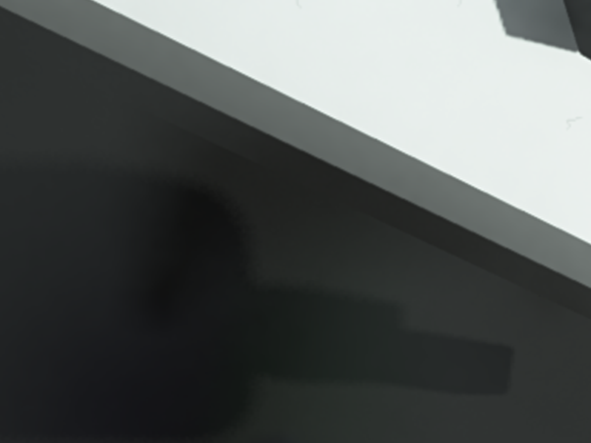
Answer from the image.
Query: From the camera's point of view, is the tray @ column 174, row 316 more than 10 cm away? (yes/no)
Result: yes
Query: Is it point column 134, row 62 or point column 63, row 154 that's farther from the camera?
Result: Point column 63, row 154 is farther.
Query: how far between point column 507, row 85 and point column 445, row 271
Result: About 3.9 cm.
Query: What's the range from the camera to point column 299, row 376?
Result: 15.5 cm, roughly.
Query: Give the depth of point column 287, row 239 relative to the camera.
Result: About 14.3 cm from the camera.
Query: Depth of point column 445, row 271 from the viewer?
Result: Its depth is about 14.3 cm.
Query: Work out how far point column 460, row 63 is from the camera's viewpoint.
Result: It's 13.0 cm away.
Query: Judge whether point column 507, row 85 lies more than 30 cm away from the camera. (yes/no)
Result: no
